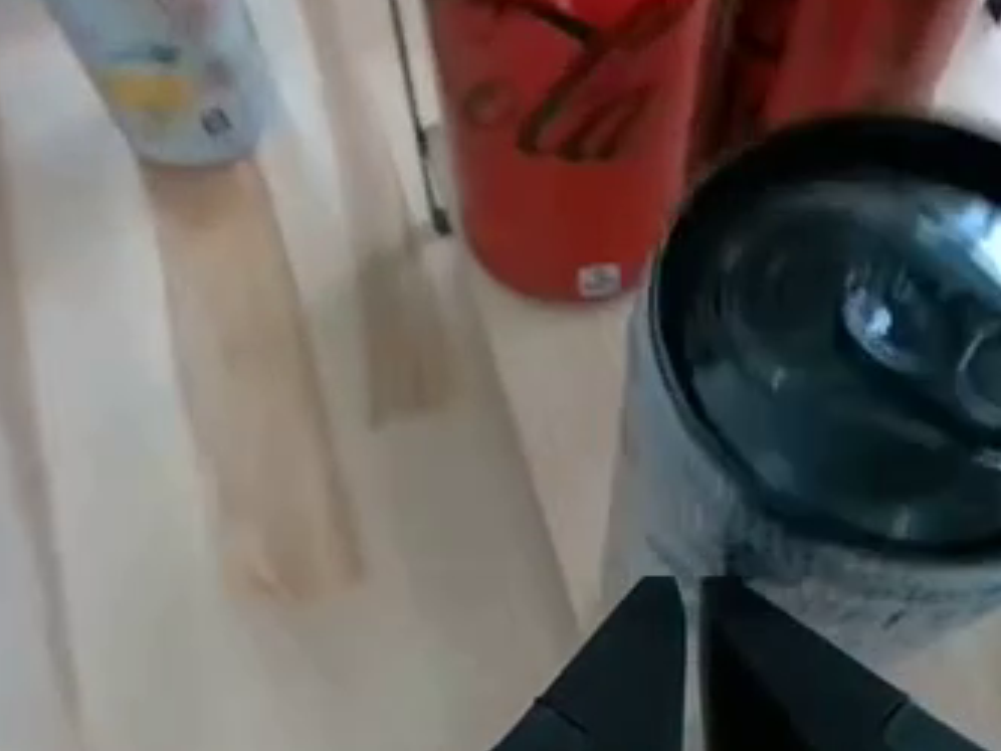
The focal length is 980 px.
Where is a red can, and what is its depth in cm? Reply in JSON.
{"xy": [571, 4], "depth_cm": 18.2}
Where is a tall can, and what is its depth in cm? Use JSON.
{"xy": [893, 417], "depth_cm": 10.1}
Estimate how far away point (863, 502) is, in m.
0.10
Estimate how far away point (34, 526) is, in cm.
29.7
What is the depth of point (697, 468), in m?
0.10
